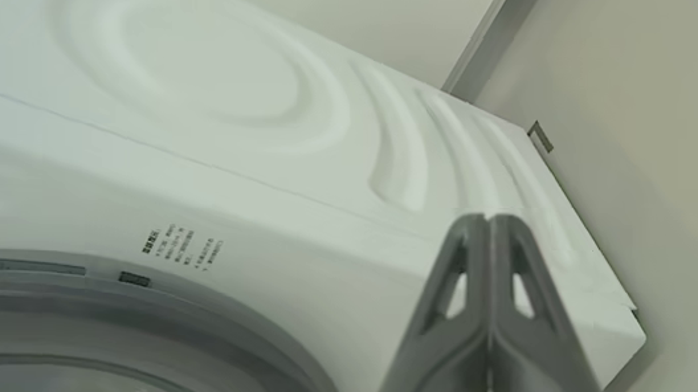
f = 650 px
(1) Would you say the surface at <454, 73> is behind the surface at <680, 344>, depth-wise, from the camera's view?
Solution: Yep
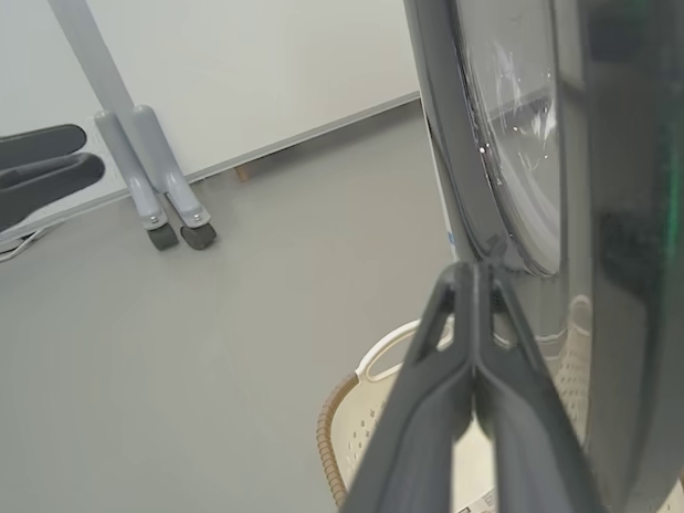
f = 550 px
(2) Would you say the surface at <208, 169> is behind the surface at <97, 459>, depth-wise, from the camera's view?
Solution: Yep
